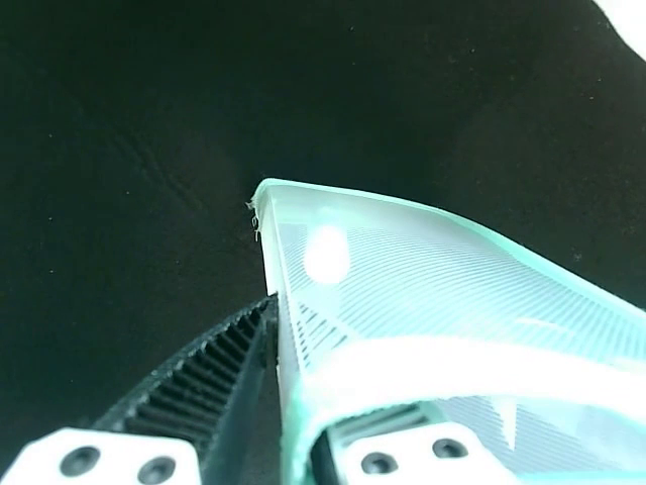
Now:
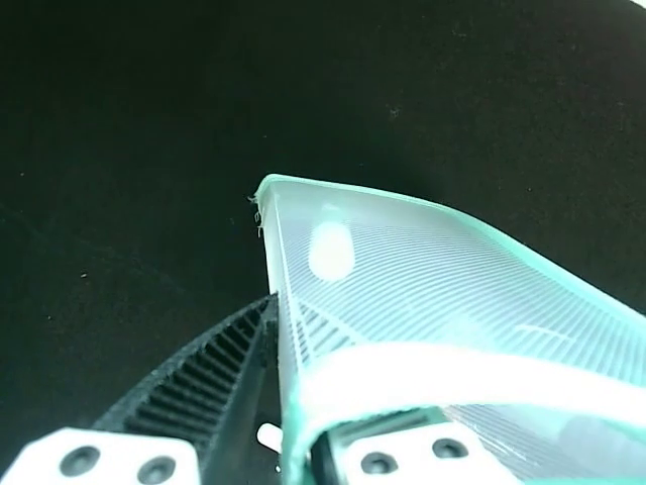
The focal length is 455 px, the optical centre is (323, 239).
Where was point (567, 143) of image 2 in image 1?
out of view
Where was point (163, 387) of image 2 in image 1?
on the gripper
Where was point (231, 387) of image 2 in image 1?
on the gripper
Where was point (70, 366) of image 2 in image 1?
hidden
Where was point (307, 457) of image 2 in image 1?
moved
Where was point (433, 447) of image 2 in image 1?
on the gripper
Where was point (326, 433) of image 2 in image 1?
on the gripper
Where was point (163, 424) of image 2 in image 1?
on the gripper
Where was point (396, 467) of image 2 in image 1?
on the gripper
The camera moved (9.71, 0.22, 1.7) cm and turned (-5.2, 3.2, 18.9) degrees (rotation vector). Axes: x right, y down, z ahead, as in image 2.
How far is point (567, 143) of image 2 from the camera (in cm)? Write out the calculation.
In image 1: out of view, so can't triangulate
Depth: about 30.3 cm
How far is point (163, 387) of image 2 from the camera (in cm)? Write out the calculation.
In image 1: it moves with the camera, so can't triangulate
Depth: about 9.2 cm
